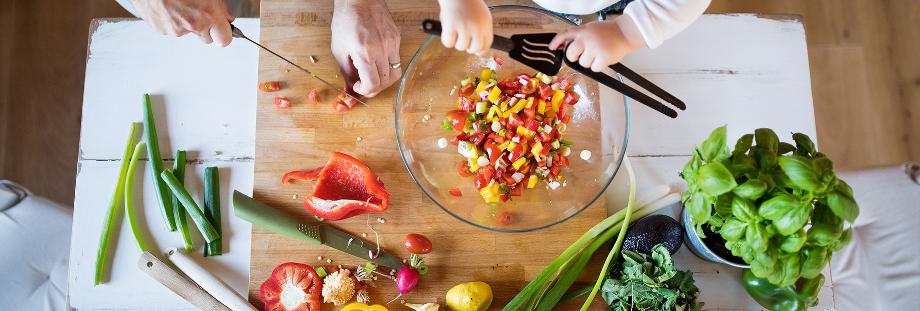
**Edge to edge, how wide is the chopped vegetable pile? Use a full sentence.**
From the image, the width of the chopped vegetable pile is estimated at 16 centimetres.

**I need the width of the clear glass bowl. Use a full sentence.**
Measured across, the clear glass bowl comes to 29 centimetres.

**At what distance from the camera does the clear glass bowl appear? Use a full sentence.**
The distance between the lens and the clear glass bowl is 69 centimetres.

**Measure longest side of the chopped green onion seen at (112, 208). Use a full sentence.**
From one end to the other, the chopped green onion seen at (112, 208) is roughly 22 centimetres.

**Quick one: depth of the chopped green onion seen at (112, 208)? Use a full sentence.**
The chopped green onion seen at (112, 208) appears at a camera distance of 71 centimetres.

**What's the overall length of the black kitchen tongs? Use a full sentence.**
The estimated length of the black kitchen tongs is 29 centimetres.

**From where this photo was taken, how far away is the black kitchen tongs? Use a full sentence.**
Along the camera's viewing axis, the black kitchen tongs is 58 centimetres out.

